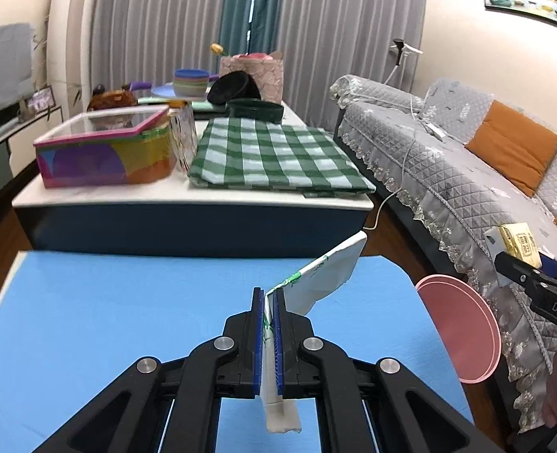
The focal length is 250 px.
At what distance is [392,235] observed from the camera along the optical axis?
0.995 meters

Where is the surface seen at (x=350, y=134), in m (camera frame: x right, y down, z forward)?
(0.452, -0.574, 1.422)

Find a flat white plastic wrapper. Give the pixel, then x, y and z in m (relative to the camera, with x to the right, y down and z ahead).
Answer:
(324, 281), at (0.027, 0.033, 0.145)

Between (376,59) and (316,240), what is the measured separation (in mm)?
2206

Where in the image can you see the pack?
(519, 244)

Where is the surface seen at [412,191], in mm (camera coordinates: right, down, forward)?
(545, -144, 901)

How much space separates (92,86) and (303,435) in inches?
95.07

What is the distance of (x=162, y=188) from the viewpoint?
299 mm

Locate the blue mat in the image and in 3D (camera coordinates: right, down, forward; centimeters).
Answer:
(108, 313), at (-21.3, 10.8, 24.4)

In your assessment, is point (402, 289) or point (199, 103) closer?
point (402, 289)

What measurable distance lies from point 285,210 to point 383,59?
2226mm

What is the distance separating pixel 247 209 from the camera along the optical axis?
0.308 meters

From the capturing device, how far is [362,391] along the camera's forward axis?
6.0cm

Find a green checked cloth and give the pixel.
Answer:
(269, 156)

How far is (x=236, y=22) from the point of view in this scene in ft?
4.586

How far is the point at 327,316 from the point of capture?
300mm

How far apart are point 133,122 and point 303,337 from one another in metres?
0.417

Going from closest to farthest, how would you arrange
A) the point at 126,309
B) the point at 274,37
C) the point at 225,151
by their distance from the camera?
1. the point at 126,309
2. the point at 225,151
3. the point at 274,37

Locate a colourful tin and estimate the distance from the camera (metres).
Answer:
[104,156], 0.260 metres

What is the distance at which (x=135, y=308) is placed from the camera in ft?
0.854

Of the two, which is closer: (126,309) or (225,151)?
(126,309)

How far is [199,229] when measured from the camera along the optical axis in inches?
12.38

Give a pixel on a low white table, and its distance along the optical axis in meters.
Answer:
(189, 204), 0.289 meters
